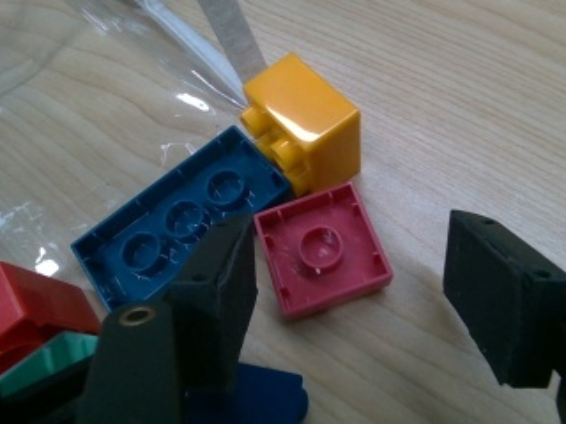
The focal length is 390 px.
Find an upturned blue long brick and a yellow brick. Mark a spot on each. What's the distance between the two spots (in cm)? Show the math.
Upturned blue long brick: at (179, 223), depth ≈ 12.0 cm
Yellow brick: at (310, 119), depth ≈ 10.4 cm
Offset across the image ≈ 5.0 cm
Depth offset = 12.0 - 10.4 = 1.6 cm
Straight-line distance = √(offset across the image² + depth offset²) = √(5.0² + 1.6²) = 5.2 cm
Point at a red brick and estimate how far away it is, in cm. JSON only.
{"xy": [6, 310], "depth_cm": 9.2}
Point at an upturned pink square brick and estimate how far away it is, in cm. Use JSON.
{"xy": [324, 248], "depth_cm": 11.3}
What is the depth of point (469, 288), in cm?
8.4
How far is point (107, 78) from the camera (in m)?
0.163
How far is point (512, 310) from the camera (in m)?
0.068
